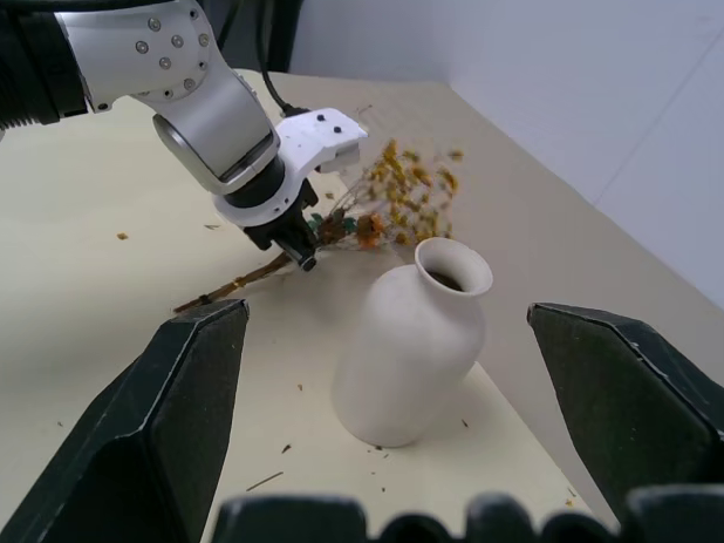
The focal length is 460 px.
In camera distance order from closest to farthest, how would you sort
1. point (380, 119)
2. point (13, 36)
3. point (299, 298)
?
point (13, 36) → point (299, 298) → point (380, 119)

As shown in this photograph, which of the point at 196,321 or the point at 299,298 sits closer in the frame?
the point at 196,321

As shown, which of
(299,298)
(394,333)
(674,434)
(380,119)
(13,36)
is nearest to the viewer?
(674,434)

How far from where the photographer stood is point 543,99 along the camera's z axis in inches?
27.41

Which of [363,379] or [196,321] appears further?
[363,379]

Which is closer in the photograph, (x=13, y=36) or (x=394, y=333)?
(x=13, y=36)

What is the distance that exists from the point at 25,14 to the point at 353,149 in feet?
0.712

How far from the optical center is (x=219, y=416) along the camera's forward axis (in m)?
0.082

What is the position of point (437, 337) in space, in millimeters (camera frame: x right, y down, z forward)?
(43, 37, 264)

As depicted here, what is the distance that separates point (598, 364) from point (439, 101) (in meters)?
0.873

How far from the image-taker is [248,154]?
0.286 metres

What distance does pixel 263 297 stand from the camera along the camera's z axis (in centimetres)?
39.7

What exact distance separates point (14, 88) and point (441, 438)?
33.5 centimetres

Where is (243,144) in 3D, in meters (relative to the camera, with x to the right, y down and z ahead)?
(-0.072, -0.077, 0.278)

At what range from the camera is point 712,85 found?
523mm

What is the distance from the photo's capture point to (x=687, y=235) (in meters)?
0.566

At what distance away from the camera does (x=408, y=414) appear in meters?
0.304

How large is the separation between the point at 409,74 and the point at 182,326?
92.8 cm

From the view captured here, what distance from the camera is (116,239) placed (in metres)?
0.393

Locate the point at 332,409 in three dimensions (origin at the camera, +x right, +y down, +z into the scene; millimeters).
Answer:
(-22, 101, 340)

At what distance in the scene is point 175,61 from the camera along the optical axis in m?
0.228

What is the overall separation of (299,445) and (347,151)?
21.6cm

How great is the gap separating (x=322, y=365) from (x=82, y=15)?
0.878ft
